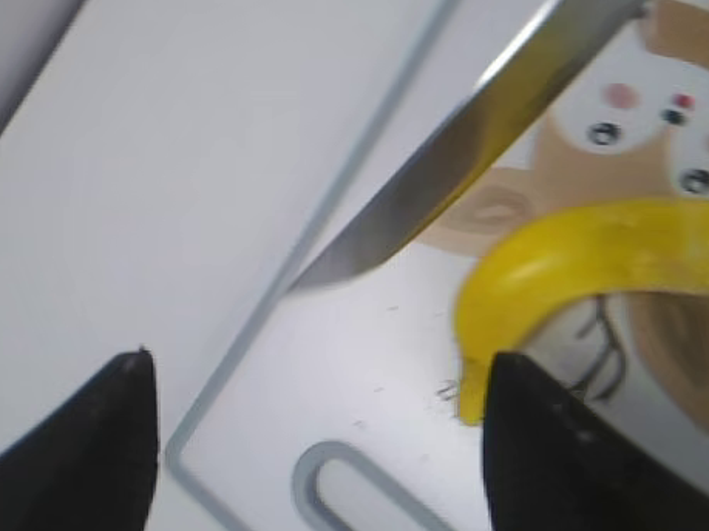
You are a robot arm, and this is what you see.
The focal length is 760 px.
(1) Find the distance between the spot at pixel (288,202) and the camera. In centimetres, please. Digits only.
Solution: 36.0
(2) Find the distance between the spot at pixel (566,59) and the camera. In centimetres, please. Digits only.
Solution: 32.7
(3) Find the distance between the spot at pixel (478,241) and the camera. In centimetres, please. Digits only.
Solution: 33.1
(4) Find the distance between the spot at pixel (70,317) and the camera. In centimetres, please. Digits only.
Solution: 39.0
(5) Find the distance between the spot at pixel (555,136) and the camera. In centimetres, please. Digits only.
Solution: 32.5
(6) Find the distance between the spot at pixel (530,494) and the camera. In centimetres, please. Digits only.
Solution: 10.2
